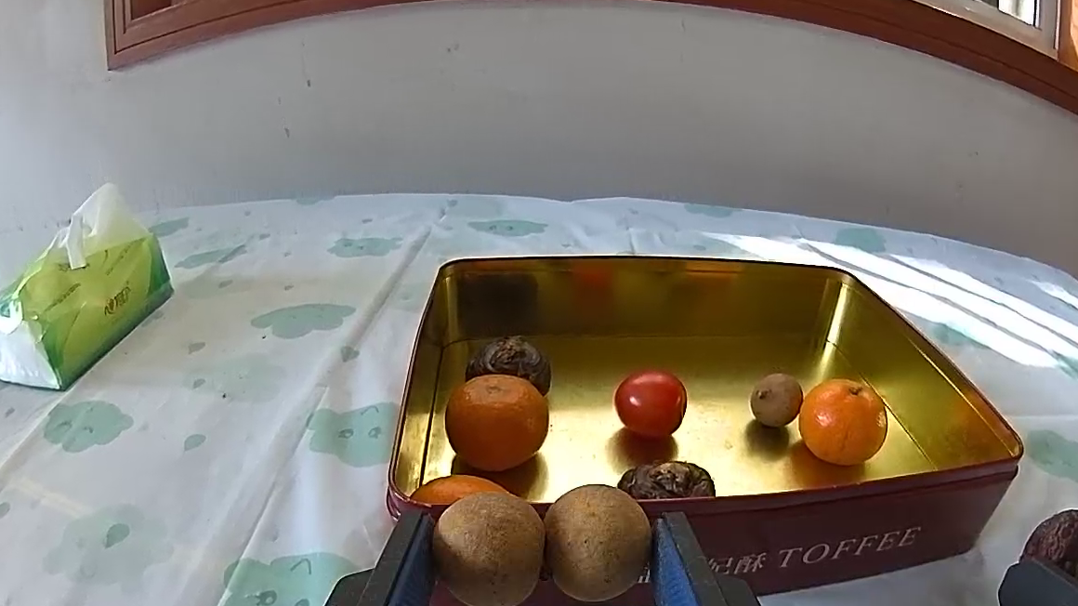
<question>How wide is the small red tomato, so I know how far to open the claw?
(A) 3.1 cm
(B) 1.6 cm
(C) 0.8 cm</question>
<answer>(A)</answer>
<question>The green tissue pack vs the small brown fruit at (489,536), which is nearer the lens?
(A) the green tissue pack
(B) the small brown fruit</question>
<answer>(B)</answer>
